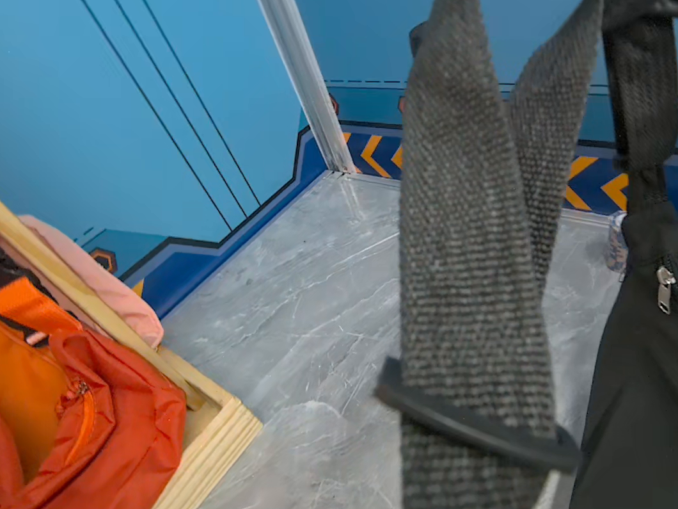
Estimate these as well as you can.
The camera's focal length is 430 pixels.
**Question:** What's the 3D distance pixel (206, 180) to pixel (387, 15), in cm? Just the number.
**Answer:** 39.3

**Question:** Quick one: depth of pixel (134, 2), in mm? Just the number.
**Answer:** 681

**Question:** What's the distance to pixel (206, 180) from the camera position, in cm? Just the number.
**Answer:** 80.1

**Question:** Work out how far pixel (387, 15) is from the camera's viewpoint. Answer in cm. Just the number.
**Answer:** 68.1

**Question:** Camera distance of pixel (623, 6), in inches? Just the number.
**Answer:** 6.4

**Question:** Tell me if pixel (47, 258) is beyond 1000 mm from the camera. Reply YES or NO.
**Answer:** NO

